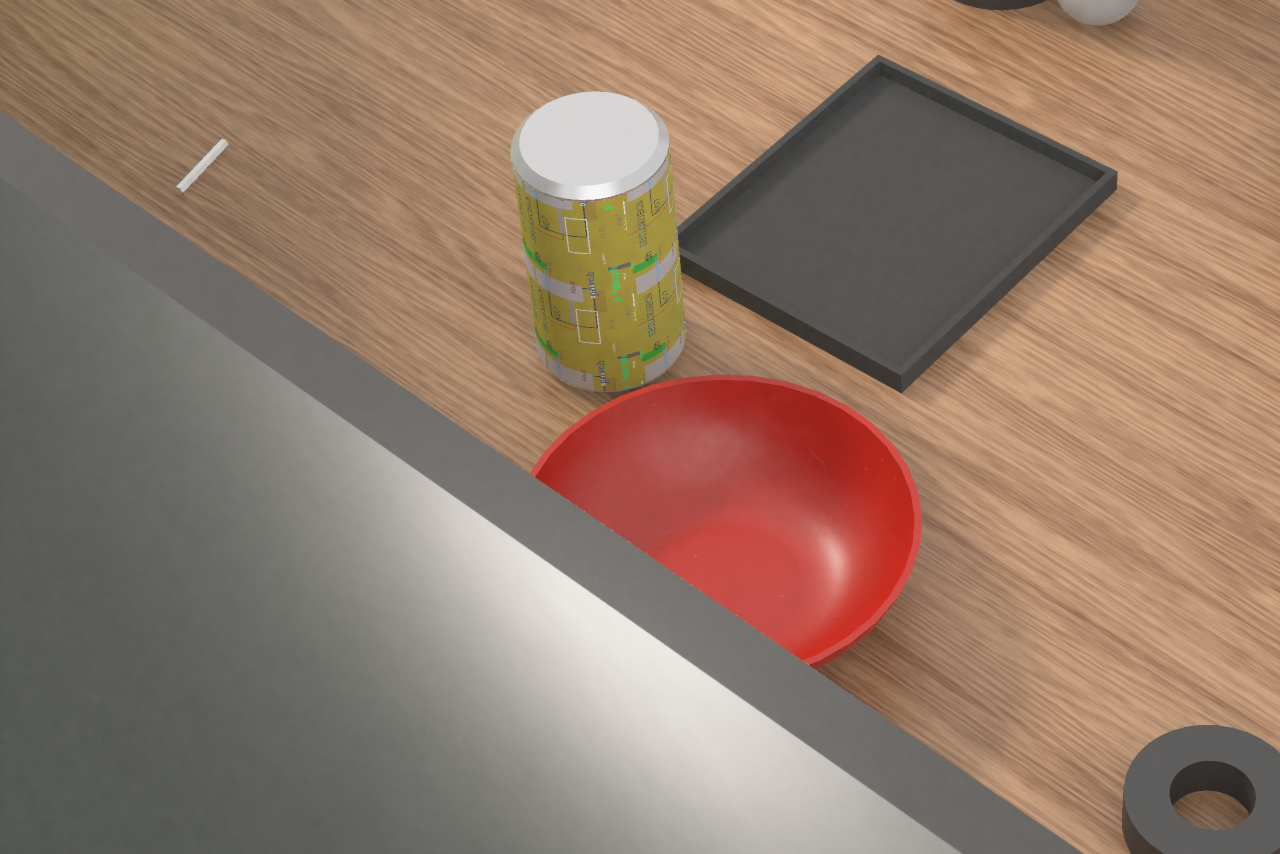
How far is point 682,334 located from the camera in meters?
1.39

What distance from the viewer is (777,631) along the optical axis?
4.205ft

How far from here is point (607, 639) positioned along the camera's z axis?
880 millimetres

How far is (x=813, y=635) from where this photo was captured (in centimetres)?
127.6

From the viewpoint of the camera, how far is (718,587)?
1.30 meters

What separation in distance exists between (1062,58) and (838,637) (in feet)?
1.25

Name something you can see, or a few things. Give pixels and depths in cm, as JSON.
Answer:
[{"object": "tray", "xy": [890, 220], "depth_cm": 144.1}]

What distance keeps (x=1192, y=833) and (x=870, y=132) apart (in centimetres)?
42.6

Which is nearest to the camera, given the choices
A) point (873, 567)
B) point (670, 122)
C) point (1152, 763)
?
point (1152, 763)

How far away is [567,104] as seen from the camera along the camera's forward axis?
1.33 meters

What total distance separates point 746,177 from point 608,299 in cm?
14.7

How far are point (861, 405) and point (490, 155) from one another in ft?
0.78

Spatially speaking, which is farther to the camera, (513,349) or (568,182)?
(513,349)

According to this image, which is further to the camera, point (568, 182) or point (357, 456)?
point (568, 182)

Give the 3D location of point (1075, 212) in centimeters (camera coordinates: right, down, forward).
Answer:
(19.5, -9.6, 142.5)

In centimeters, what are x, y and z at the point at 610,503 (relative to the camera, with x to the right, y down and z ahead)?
(-1.2, 3.2, 132.1)

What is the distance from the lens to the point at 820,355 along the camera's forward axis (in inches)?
54.74

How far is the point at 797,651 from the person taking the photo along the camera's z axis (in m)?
1.27
